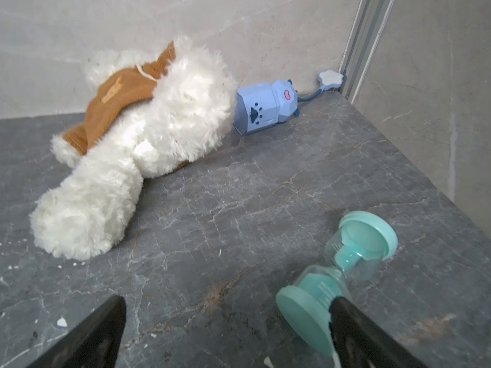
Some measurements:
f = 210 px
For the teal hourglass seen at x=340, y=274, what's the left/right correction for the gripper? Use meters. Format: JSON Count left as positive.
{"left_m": -0.081}
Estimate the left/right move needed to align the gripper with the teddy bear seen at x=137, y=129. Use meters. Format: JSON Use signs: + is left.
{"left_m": 0.089}
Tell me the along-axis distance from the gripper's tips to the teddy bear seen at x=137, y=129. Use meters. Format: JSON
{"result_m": 0.149}
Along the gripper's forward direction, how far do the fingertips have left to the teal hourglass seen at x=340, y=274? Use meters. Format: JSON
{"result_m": 0.044}
